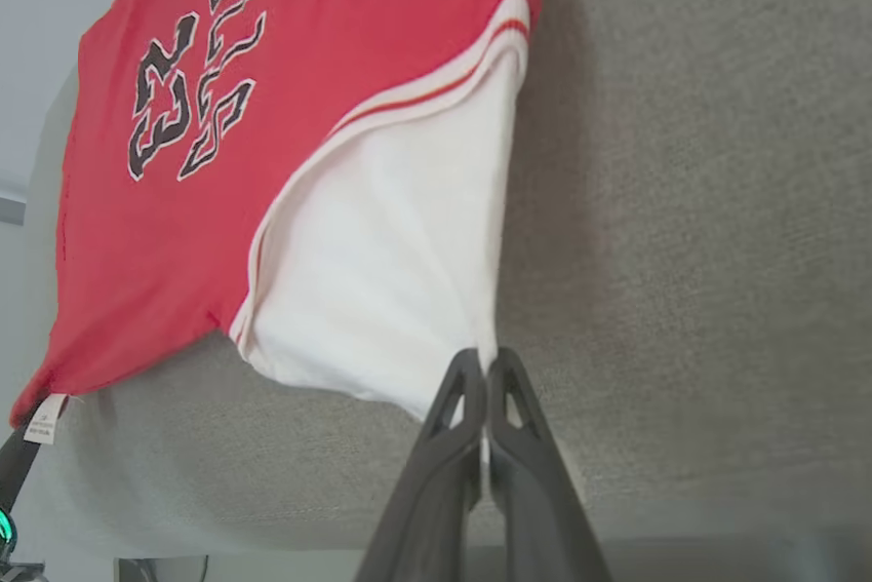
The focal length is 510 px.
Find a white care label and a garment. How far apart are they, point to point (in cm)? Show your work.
White care label: at (41, 425), depth: about 33.0 cm
Garment: at (270, 47), depth: about 22.1 cm
Difference across the image: about 28.7 cm
Depth difference = 33.0 - 22.1 = 10.9 cm
Distance = sqrt(difference across the image^2 + depth difference^2) = sqrt(28.7^2 + 10.9^2) = 30.7 cm
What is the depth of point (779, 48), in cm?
12.5
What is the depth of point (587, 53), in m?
0.151
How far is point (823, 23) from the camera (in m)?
0.120
